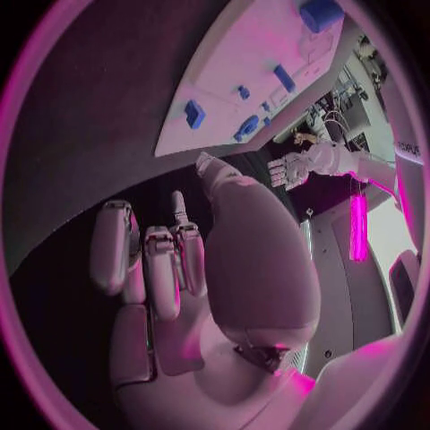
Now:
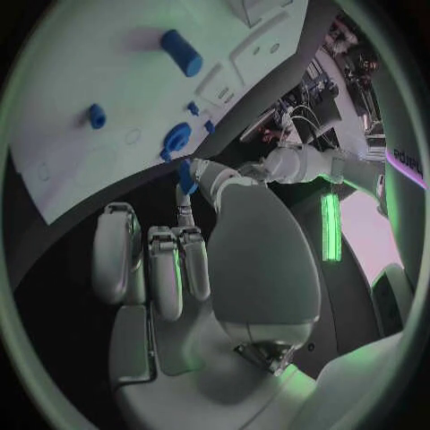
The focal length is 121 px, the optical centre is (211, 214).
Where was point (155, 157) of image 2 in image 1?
[230, 136]
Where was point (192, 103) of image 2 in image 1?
[265, 102]
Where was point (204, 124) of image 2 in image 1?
[264, 119]
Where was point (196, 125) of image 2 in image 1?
[261, 118]
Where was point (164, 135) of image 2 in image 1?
[243, 121]
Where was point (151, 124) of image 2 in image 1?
[243, 110]
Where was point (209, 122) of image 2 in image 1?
[266, 118]
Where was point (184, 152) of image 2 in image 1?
[243, 140]
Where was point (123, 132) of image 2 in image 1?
[231, 108]
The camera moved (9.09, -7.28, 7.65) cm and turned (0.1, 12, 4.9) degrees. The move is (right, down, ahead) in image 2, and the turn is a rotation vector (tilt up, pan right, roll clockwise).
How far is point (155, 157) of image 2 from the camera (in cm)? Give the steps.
In image 1: (230, 136)
Lens distortion: too large to triangulate
Depth by eye ≈ 22.5 cm
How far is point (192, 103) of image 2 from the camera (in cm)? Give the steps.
In image 1: (265, 102)
Lens distortion: too large to triangulate
Depth by eye ≈ 16.2 cm
